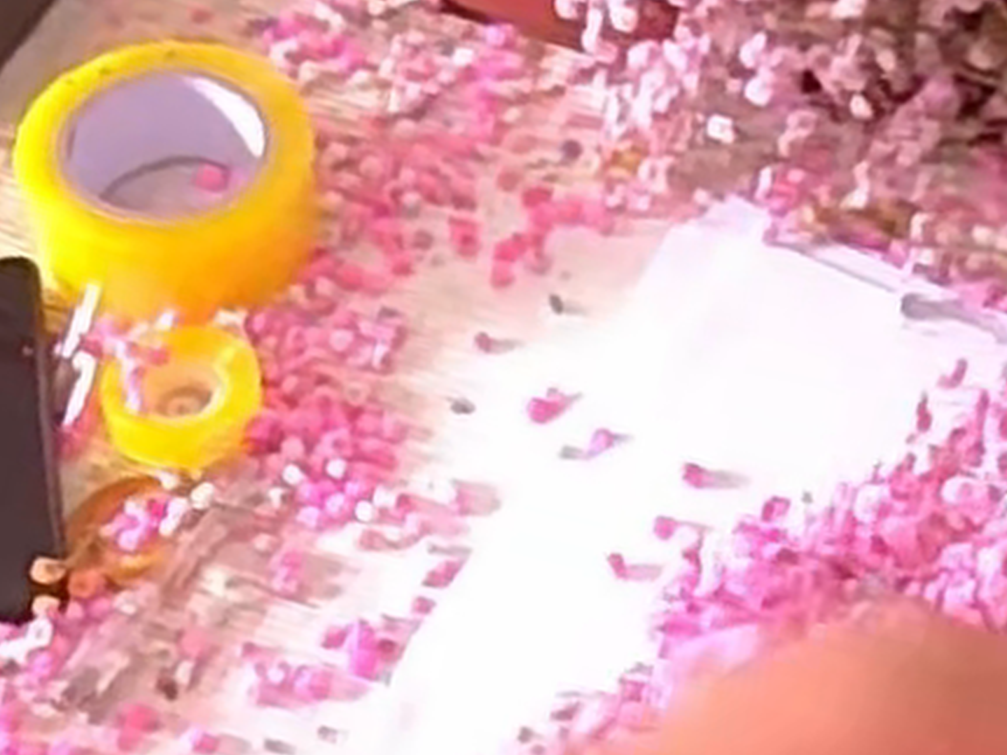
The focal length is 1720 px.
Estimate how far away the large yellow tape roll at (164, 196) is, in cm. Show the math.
Edge pixels: (11, 175), (316, 175)
Physical span ~ 12.3 cm
Span in pixels = 316 - 11 = 305 px
Distance from the camera = focal length * physical span / span in pixels = 1720 * 12.3 / 305 = 69.4 cm
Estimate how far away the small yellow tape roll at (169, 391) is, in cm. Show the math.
Edge pixels: (96, 397), (264, 397)
Physical span ~ 6.3 cm
Span in pixels = 264 - 96 = 168 px
Distance from the camera = focal length * physical span / span in pixels = 1720 * 6.3 / 168 = 64.5 cm
